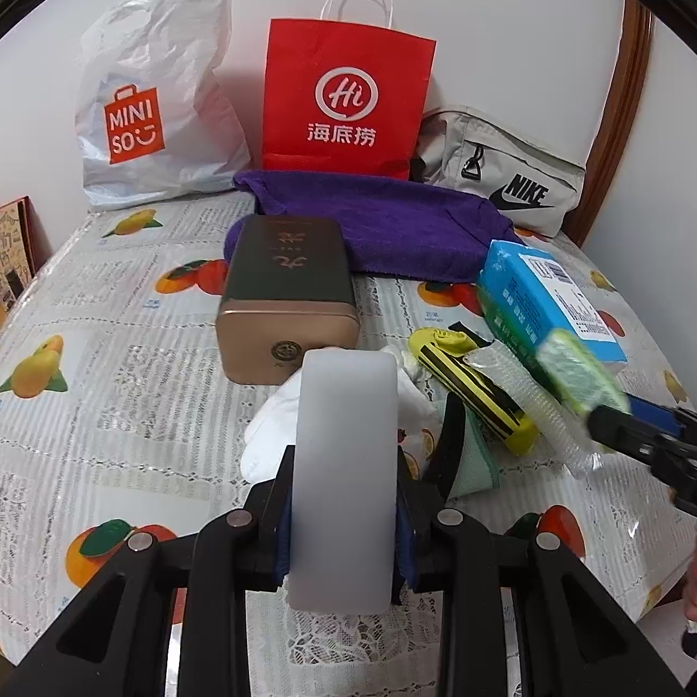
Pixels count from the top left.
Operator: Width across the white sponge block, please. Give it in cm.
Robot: 2.9 cm
